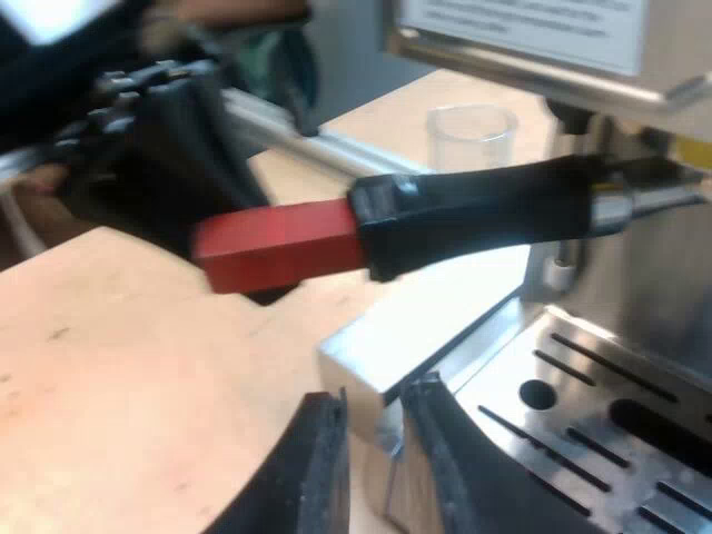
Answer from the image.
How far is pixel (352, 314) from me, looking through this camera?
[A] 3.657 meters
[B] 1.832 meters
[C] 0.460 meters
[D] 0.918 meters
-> C
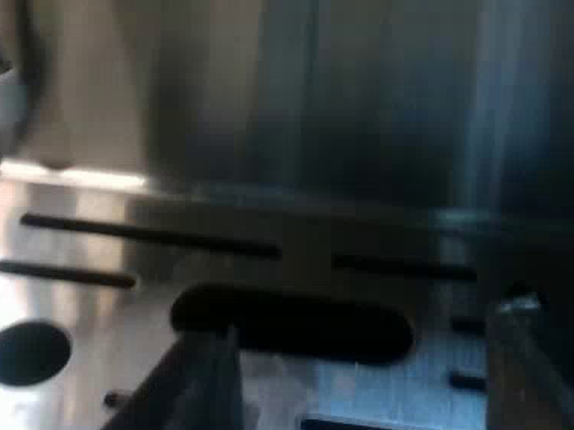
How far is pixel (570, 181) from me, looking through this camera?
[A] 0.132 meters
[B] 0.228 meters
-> B
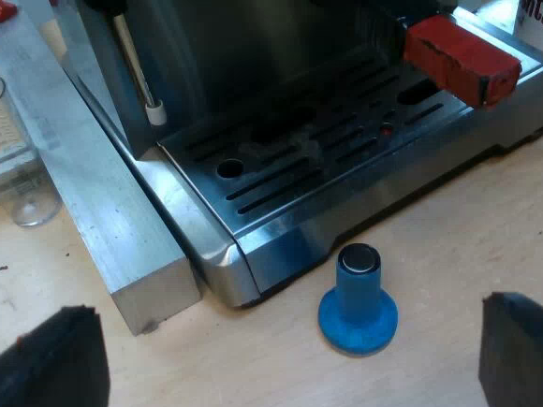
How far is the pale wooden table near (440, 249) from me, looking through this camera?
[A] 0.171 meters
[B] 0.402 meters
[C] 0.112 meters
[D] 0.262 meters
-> B
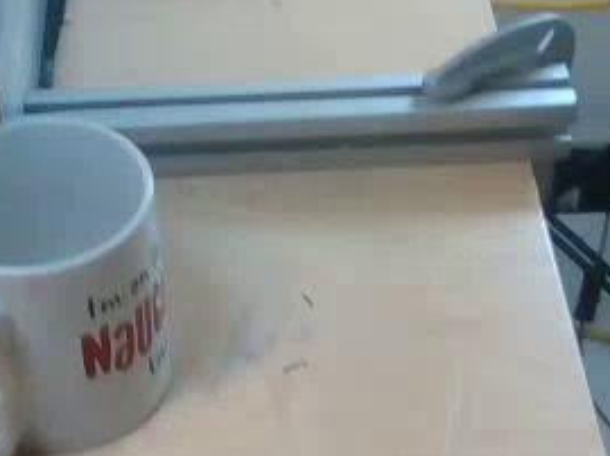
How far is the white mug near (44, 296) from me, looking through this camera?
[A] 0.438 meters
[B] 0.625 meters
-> A
